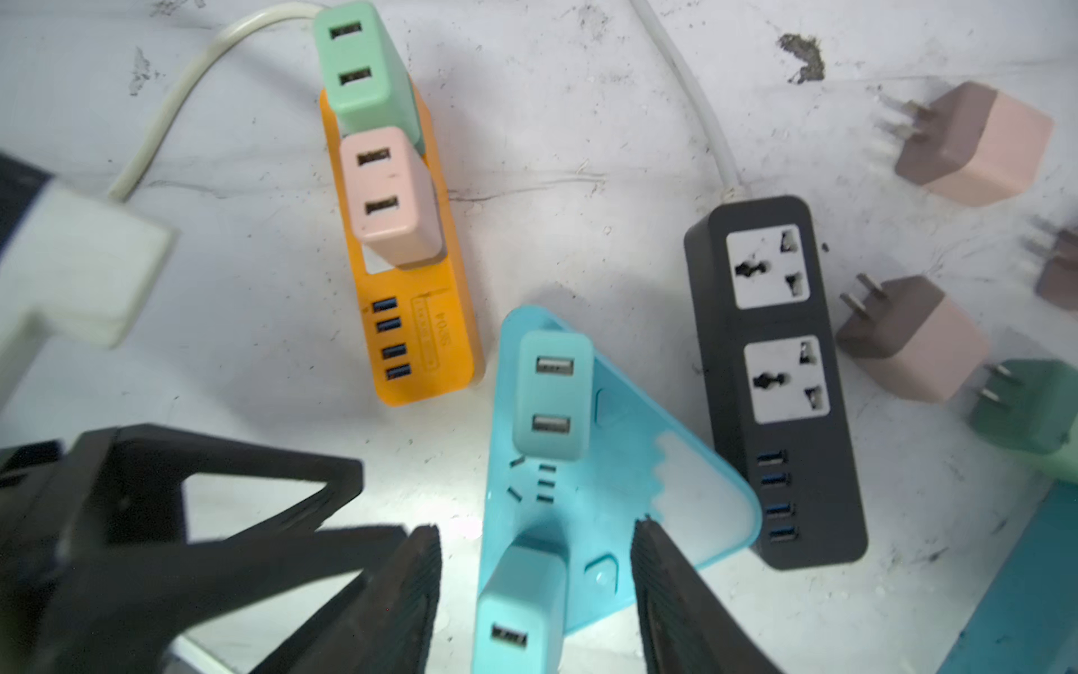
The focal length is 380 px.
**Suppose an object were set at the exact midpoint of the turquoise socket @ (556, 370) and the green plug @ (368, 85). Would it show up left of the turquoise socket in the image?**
yes

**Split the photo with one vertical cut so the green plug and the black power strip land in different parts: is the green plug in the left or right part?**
left

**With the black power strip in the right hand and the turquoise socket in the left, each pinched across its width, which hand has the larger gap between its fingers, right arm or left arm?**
right arm

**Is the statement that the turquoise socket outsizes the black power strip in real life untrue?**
yes

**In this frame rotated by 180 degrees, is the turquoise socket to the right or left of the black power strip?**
right

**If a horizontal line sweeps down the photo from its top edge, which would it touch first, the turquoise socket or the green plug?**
the green plug

